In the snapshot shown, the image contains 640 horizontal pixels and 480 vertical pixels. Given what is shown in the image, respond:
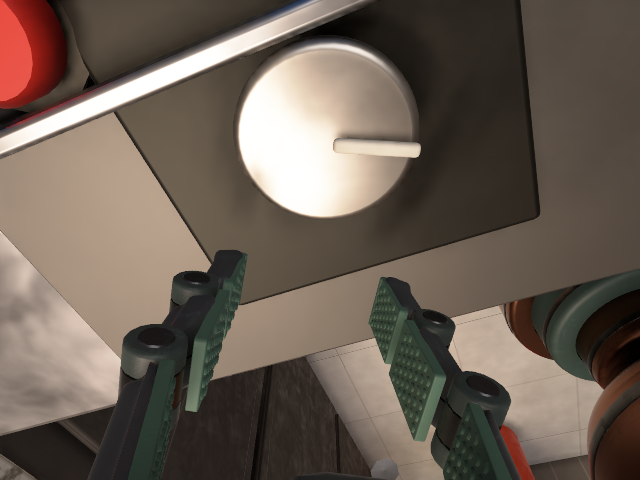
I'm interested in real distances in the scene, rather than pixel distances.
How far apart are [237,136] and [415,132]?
71 mm

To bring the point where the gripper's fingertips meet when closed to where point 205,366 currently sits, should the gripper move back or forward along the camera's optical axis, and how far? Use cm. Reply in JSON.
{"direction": "back", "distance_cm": 5.2}

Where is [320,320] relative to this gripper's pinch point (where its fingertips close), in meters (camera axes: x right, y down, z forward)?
(0.004, 0.023, 0.098)

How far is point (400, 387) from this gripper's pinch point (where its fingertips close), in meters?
0.047

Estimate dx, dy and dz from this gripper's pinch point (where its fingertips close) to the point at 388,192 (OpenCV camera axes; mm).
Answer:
(33, -49, 10)

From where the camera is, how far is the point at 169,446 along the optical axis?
26.68 inches

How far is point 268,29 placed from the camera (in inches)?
5.68

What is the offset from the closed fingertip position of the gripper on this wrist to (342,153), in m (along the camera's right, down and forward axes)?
(0.013, -0.063, -0.004)

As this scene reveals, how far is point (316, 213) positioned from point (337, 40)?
0.070 meters

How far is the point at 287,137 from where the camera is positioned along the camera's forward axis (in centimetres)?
16.6

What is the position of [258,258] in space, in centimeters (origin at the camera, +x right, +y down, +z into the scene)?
(-3.4, 1.0, 23.3)

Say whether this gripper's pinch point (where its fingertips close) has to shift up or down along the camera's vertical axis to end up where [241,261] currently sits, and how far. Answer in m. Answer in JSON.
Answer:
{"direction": "up", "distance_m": 0.020}

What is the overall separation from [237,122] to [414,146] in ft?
0.230

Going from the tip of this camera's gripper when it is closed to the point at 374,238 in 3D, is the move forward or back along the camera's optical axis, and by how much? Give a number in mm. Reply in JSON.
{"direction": "forward", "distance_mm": 56}

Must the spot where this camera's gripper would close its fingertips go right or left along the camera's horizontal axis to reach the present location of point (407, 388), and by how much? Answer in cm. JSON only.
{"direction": "right", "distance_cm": 3.2}

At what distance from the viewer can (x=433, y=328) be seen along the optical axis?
0.485ft

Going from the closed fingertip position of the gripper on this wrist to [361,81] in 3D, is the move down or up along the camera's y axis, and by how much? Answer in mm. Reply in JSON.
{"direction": "up", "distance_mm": 87}

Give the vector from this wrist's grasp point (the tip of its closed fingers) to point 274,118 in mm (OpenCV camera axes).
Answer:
(-14, -76, -8)

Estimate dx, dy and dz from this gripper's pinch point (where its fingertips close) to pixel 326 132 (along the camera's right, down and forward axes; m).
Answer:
(0.006, -0.071, -0.005)

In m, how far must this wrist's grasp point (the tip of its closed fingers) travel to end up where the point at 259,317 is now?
0.104
